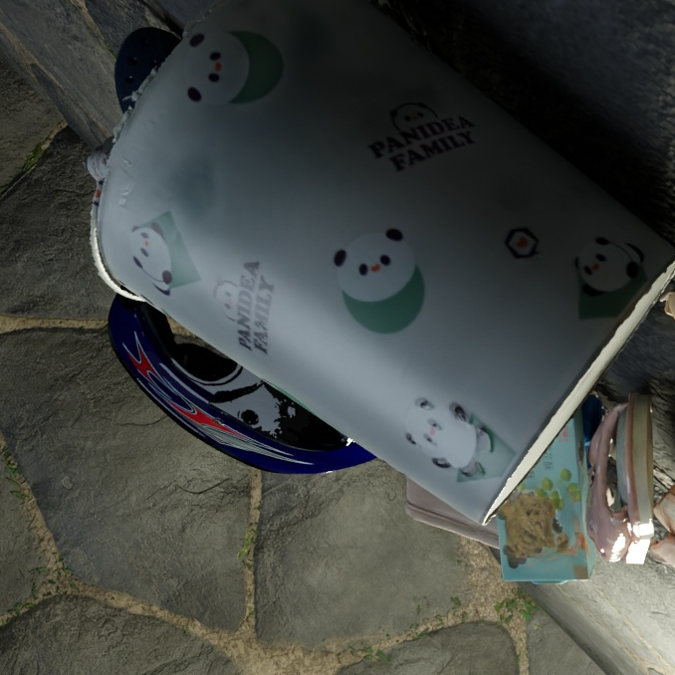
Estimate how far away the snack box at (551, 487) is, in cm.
77.6
